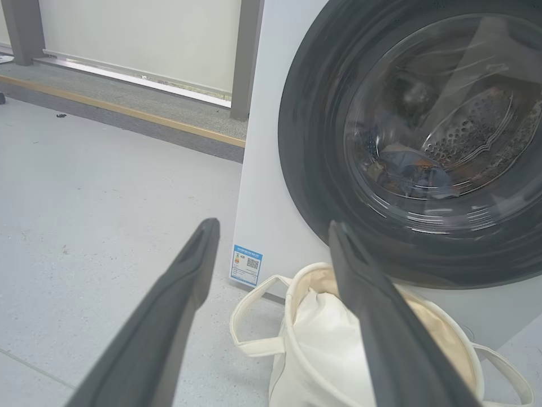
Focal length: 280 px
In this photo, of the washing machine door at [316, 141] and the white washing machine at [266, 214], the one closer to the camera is the washing machine door.
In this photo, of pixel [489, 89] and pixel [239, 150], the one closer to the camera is pixel [489, 89].
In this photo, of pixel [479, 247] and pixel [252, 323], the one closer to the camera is pixel [479, 247].
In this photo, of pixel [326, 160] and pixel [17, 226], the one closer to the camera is pixel [326, 160].
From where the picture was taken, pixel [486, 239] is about 41 cm away.
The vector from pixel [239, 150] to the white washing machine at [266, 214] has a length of 73 cm.
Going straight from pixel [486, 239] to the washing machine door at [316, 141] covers 30 cm.
